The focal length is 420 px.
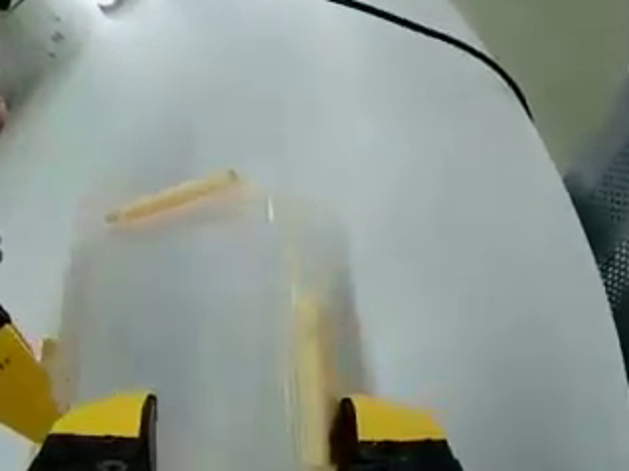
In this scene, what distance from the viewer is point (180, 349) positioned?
203 millimetres

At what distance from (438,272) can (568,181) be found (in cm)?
9.3

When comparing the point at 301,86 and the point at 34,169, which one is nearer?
the point at 301,86

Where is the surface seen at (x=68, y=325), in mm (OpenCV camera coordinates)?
(-161, 63, 239)

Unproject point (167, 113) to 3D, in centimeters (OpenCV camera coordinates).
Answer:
(-12.0, -10.0, 31.9)

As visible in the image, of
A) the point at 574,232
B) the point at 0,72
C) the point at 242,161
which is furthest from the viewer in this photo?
the point at 0,72

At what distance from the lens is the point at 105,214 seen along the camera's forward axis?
280mm

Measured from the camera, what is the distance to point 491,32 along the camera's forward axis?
1.314 metres

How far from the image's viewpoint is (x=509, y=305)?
17.2 centimetres

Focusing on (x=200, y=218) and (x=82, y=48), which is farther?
(x=82, y=48)

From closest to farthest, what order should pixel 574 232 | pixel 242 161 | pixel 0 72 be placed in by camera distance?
pixel 574 232, pixel 242 161, pixel 0 72

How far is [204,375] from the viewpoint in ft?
0.641

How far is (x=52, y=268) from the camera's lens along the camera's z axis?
27.2cm

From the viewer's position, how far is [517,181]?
19.9cm

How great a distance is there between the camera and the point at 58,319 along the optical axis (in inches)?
9.65

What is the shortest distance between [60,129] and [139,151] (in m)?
0.156

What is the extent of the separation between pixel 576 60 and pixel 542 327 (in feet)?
4.711

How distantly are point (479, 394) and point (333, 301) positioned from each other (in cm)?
8.2

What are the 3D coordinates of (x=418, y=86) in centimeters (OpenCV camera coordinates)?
(6.8, -9.3, 24.9)

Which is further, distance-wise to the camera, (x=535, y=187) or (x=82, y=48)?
(x=82, y=48)

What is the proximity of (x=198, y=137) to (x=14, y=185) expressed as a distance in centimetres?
24.0

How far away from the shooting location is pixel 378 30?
0.946 feet

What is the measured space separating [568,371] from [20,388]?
0.673 feet
